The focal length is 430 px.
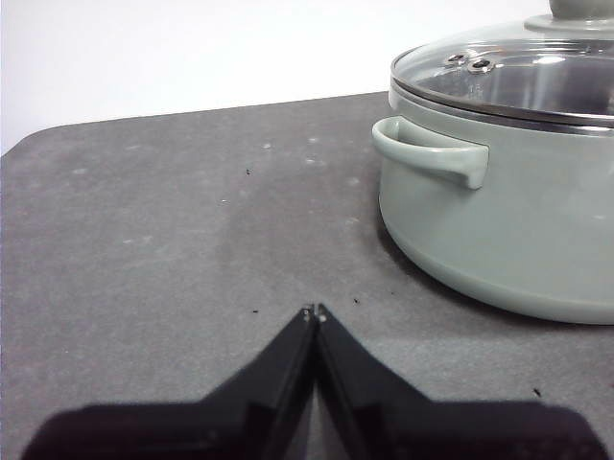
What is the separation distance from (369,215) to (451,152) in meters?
0.187

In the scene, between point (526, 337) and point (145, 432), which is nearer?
point (145, 432)

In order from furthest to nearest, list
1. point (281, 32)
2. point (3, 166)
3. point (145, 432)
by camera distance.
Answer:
point (281, 32)
point (3, 166)
point (145, 432)

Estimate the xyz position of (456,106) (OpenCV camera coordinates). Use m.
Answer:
(0.077, -0.067, 0.238)

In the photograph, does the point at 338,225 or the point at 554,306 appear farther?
the point at 338,225

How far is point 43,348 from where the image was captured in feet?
0.953

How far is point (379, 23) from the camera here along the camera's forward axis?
2.398 feet

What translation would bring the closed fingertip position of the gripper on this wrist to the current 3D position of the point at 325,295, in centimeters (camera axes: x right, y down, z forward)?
(0.9, 2.1, 18.7)

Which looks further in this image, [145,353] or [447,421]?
[145,353]

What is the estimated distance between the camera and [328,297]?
0.317 m

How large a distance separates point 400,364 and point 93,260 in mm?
271

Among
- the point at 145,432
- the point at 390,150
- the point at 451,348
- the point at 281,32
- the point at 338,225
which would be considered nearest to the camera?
the point at 145,432

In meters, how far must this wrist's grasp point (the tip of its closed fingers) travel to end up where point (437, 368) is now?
0.155

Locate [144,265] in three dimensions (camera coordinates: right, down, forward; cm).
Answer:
(-14.1, 3.0, 36.3)

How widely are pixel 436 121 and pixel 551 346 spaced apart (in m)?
0.153

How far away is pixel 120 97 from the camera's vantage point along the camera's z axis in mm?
712

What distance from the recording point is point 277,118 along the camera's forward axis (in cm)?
67.5

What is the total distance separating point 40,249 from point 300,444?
1.235ft

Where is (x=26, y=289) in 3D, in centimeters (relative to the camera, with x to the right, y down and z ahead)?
(-22.6, 4.7, 34.4)

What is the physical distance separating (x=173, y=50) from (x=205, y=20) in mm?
69

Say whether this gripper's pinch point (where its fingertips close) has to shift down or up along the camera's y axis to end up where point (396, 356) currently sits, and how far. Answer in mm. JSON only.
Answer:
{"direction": "down", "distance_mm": 51}

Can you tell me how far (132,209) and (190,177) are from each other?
0.274ft

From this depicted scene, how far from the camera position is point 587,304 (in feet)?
0.797

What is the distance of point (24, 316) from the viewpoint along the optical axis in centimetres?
31.8

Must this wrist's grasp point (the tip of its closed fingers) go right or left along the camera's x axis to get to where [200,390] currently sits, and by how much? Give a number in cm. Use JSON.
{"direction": "left", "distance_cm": 6.6}

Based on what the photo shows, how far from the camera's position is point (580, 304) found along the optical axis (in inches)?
9.61

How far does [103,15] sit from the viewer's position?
65.1 cm
